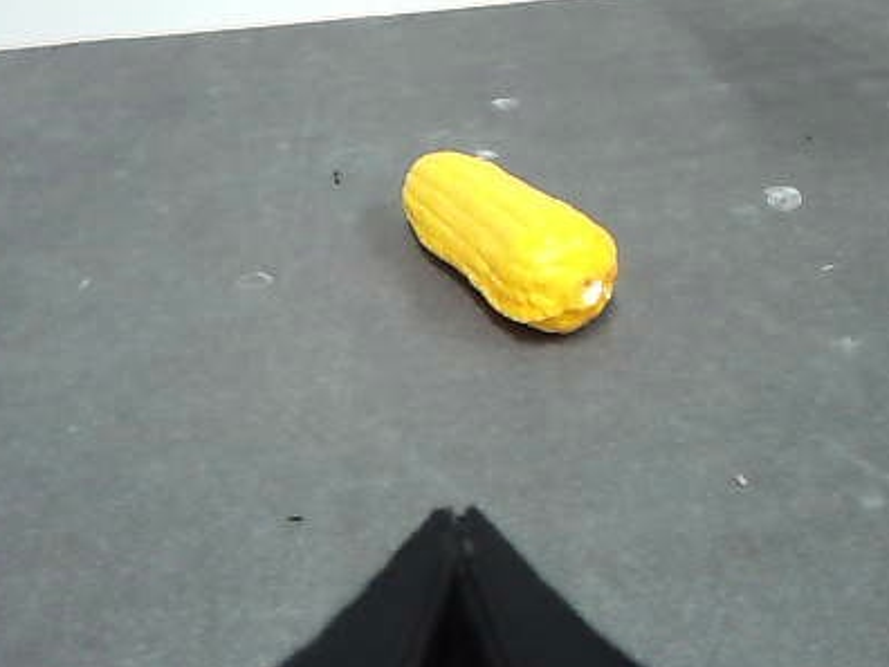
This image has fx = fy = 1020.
Tell me how much farther the gripper must advance to line up with the yellow squash at x=524, y=245. (in cm) Answer: That'd be 24.0 centimetres.
Relative to the TCP, is the yellow squash at x=524, y=245 off to the right? Answer: yep
